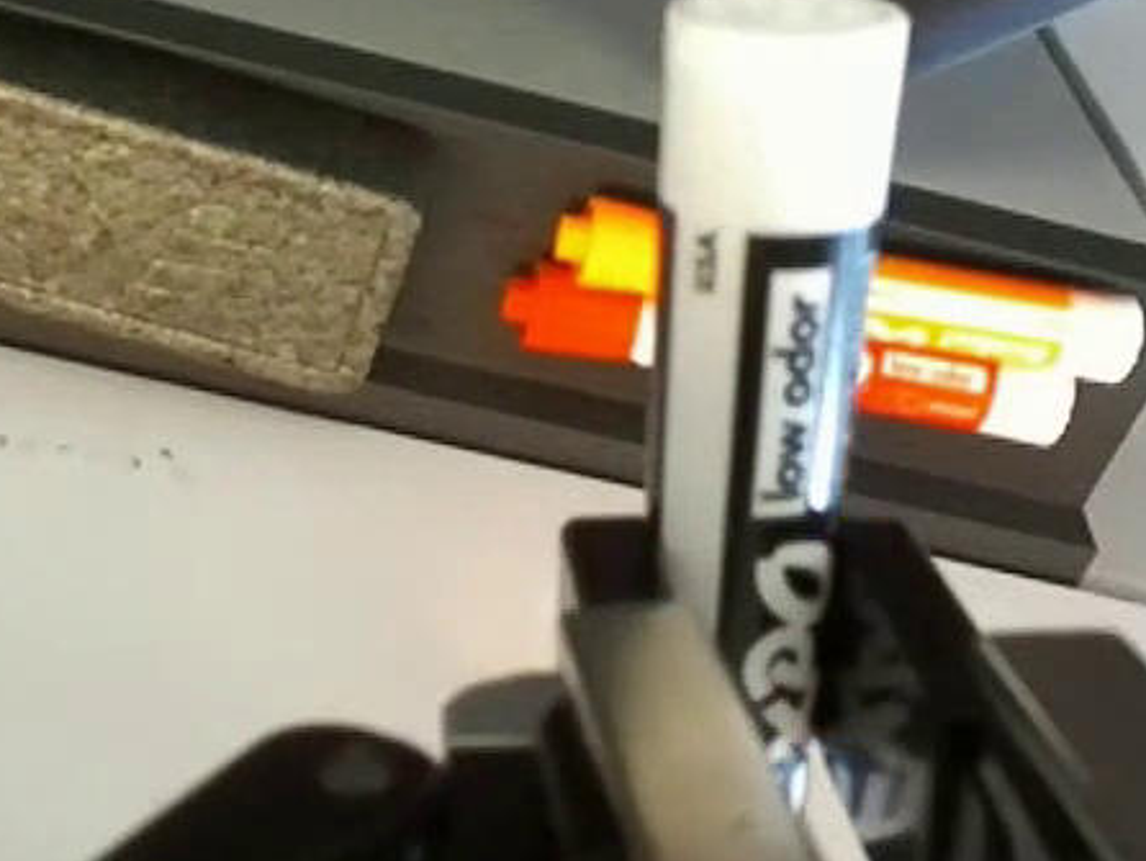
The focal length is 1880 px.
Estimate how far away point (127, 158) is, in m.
0.36
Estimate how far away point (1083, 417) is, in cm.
41.3
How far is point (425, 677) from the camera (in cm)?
35.0
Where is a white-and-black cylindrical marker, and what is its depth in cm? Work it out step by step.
Location: (777, 55)
Opposite edges: (658, 345), (859, 372)
Span in the image = sqrt((859 - 658)**2 + (372 - 345)**2) = 203 px
Physical span ~ 1.5 cm
Depth = focal length * physical span / span in the image = 1880 * 1.5 / 203 = 13.9 cm
